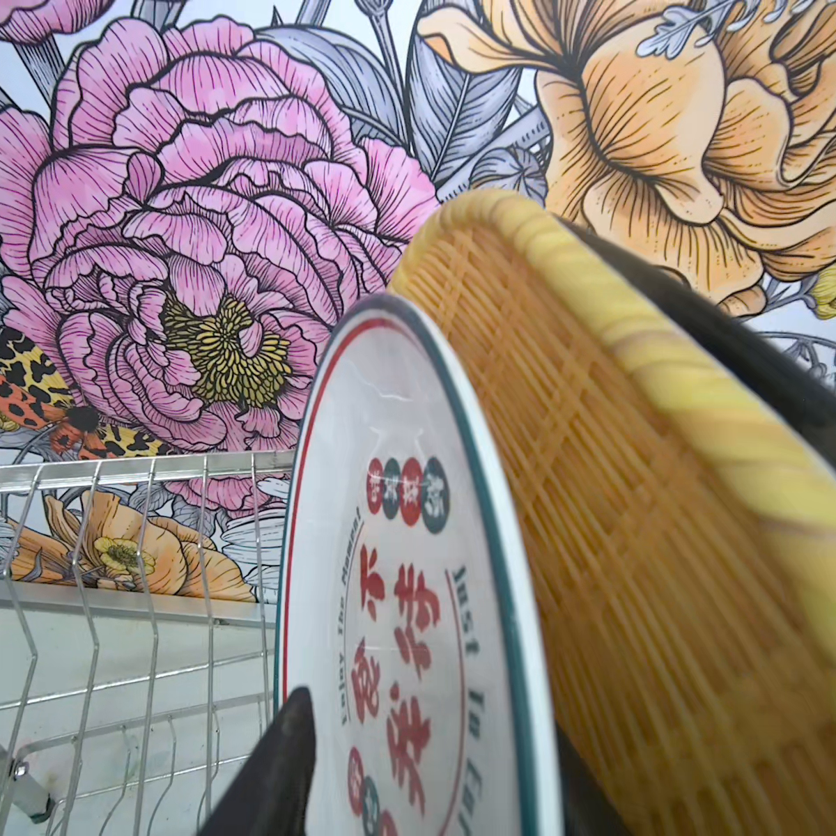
Question: Would cropping away the right half of the photo leave the part of the yellow plate at pixel (660,507) in it? Return JSON.
Answer: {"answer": "no"}

Question: Nudging the yellow plate at pixel (660,507) so it sits nearer the image's vertical centre line means moving it which way, left or right? Return JSON.
Answer: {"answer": "left"}

